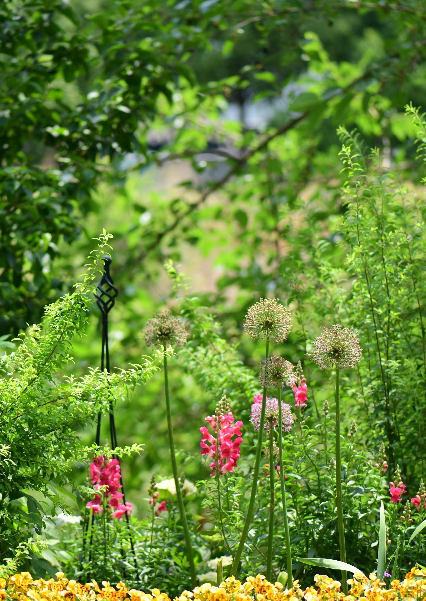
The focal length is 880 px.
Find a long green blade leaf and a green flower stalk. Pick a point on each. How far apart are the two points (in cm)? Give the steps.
Long green blade leaf: at (381, 544), depth ~ 201.9 cm
Green flower stalk: at (269, 330), depth ~ 203.5 cm
Difference across the image ~ 55.2 cm
Depth difference = 203.5 - 201.9 = 1.6 cm
Total distance = sqrt(difference across the image**2 + depth difference**2) = sqrt(55.2**2 + 1.6**2) = 55.2 cm
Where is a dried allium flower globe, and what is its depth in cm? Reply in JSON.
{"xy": [337, 348], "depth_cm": 198.5}
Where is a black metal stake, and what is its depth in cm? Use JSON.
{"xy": [105, 307], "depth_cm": 250.1}
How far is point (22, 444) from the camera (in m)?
2.027
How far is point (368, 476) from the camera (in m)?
2.242
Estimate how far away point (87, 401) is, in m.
2.090
